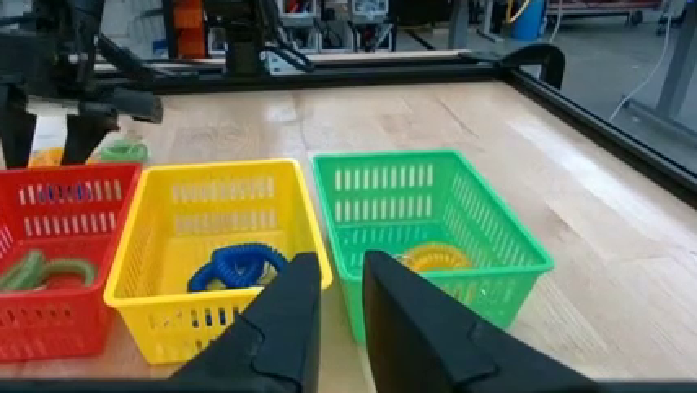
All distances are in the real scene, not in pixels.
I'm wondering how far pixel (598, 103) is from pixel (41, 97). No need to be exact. Around 317 centimeters.
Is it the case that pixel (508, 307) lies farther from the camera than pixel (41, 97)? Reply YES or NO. NO
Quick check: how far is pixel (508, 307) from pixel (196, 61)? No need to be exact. Looks like 64 centimeters.
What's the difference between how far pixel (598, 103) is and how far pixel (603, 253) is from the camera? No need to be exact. by 269 centimeters
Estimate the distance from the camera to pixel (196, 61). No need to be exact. Pixel (196, 61) sits about 78 centimeters away.
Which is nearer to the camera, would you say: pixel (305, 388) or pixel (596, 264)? It's pixel (305, 388).
